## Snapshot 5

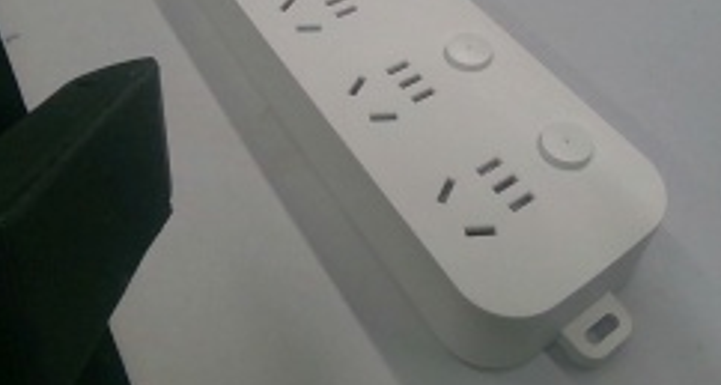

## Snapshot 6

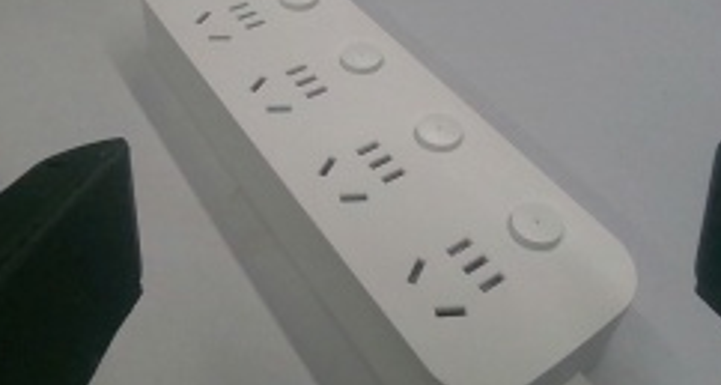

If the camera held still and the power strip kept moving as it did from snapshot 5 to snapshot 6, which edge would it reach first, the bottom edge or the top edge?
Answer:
The bottom edge.
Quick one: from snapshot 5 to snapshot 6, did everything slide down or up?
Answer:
Down.
